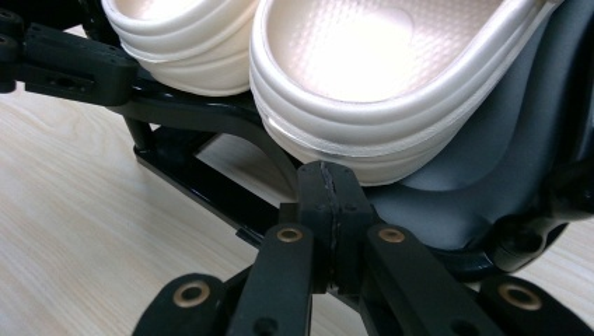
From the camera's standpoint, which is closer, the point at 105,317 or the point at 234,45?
the point at 234,45

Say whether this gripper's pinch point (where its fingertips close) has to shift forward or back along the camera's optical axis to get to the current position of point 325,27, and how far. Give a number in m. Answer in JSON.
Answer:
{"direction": "forward", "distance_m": 0.026}

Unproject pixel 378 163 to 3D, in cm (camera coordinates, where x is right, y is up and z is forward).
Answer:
(2.7, 0.2, 10.0)

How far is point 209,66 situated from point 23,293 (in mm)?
196

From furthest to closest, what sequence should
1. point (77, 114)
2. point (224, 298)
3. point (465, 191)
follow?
point (77, 114) > point (465, 191) > point (224, 298)

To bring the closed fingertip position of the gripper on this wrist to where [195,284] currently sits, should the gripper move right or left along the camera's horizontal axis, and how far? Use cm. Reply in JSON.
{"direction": "left", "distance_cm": 2.8}

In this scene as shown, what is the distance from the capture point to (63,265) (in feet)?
0.69

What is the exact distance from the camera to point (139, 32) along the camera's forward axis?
13.4 cm

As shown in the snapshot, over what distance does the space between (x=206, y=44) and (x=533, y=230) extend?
14.5cm

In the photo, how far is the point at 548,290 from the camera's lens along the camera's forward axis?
0.22 m

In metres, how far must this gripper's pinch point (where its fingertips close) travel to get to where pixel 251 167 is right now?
0.17

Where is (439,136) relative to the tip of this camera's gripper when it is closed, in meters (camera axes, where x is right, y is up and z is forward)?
(0.046, 0.019, 0.005)

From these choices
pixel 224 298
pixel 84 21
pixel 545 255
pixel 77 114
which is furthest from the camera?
pixel 77 114

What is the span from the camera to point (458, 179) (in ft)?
0.44

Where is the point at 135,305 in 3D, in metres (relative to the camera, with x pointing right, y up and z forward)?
(-0.105, -0.090, 0.196)

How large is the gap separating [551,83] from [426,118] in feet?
0.28

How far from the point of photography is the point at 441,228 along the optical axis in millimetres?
124

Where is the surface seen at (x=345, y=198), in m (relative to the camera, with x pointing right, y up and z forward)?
(0.013, -0.008, 0.083)

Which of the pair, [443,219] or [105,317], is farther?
[105,317]

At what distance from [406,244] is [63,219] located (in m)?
0.26

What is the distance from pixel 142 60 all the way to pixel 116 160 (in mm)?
160

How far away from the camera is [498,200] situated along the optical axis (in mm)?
127

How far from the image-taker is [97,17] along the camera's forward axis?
0.18 m

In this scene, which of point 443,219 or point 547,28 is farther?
point 547,28

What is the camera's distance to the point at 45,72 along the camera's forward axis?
123mm

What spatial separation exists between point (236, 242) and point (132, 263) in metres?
0.07

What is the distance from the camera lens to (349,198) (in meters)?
0.08
